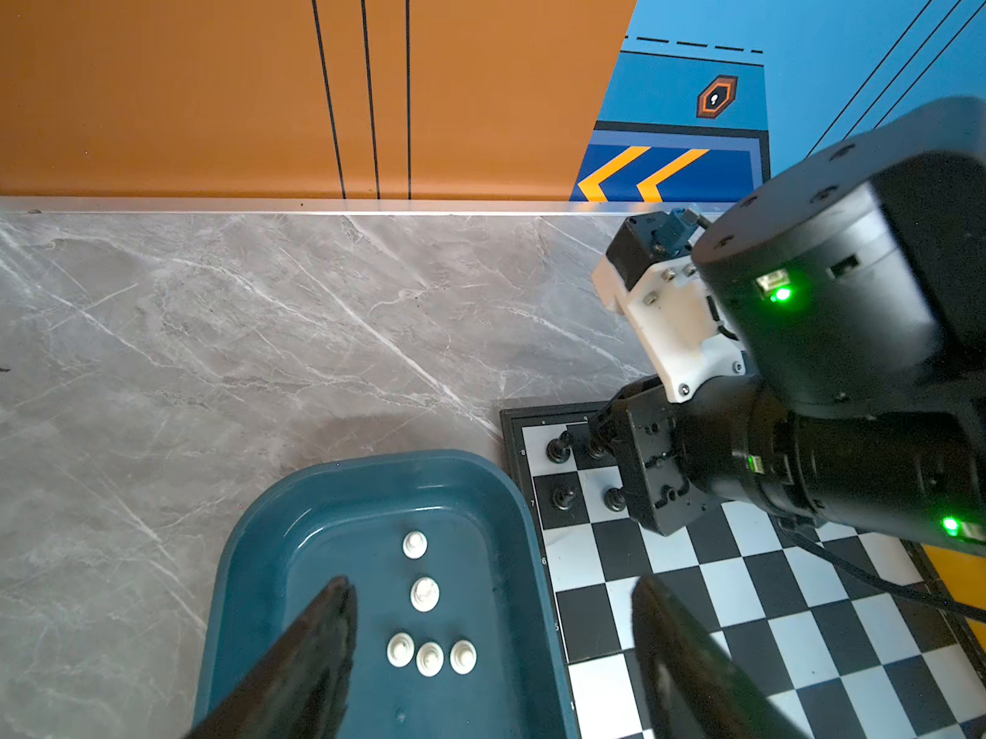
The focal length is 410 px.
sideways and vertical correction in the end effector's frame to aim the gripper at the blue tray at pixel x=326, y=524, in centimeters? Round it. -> 11 left; 13 down
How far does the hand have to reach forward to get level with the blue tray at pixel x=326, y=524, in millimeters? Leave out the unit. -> 140
